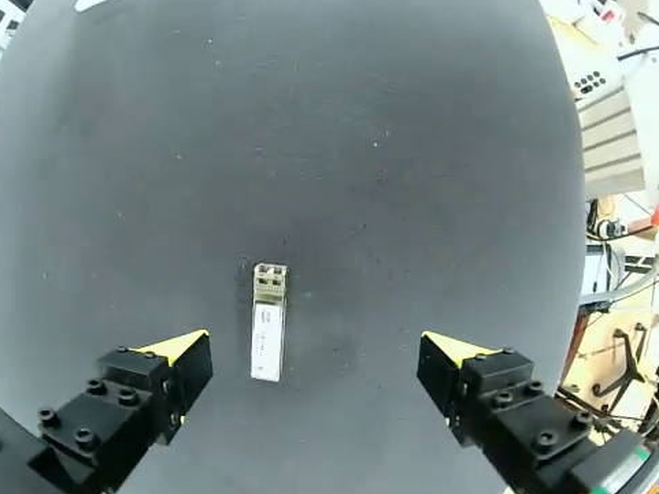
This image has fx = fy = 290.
> In this picture, how far from the camera is the spot at pixel (288,390), in meters? No need to be exact.
Roughly 0.13 m.
> If I drew a straight line from the module at pixel (266,319) to the spot at pixel (310,381), how long would it be, in meters? No need to be exact.
It's about 0.04 m.
> Based on this photo, what's the distance between the spot at pixel (288,390) and the spot at pixel (419,188), in meters? No need to be exact.
Approximately 0.12 m.
